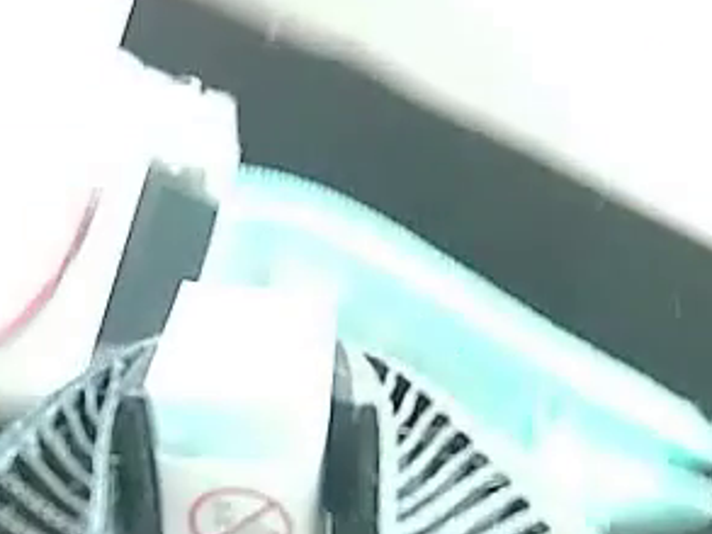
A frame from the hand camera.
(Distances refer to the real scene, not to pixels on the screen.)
**Question:** I want to know how far point (453, 151) is from point (540, 217). A rough figure will do.
**Answer:** 5 centimetres

**Question:** Need the closer of point (1, 527) and point (708, 103) to the camera.
**Answer:** point (1, 527)

**Question:** What distance is point (567, 532) from the camera at? A rough figure will do.
**Answer:** 10 centimetres

**Question:** depth from camera for point (540, 217)
A rough figure will do.
**Answer:** 49 centimetres

